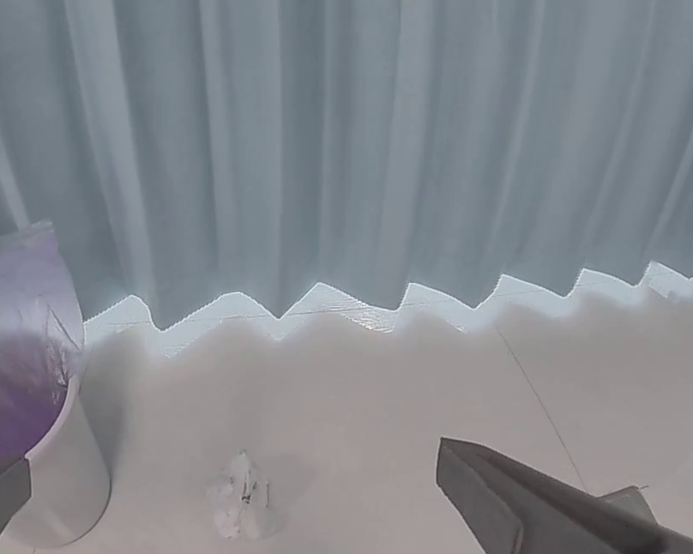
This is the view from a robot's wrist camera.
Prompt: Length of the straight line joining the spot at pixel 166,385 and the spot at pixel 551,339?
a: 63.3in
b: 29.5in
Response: b

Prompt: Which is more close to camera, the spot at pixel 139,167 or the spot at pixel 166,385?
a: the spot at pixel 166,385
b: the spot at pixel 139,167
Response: b

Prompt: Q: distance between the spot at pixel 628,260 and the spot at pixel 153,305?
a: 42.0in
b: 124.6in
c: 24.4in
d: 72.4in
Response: a

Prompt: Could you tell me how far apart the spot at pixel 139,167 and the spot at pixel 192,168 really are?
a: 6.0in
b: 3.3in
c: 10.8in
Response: b

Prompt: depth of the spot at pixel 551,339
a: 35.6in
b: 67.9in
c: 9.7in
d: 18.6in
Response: a

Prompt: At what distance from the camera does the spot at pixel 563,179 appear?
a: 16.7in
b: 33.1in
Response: b

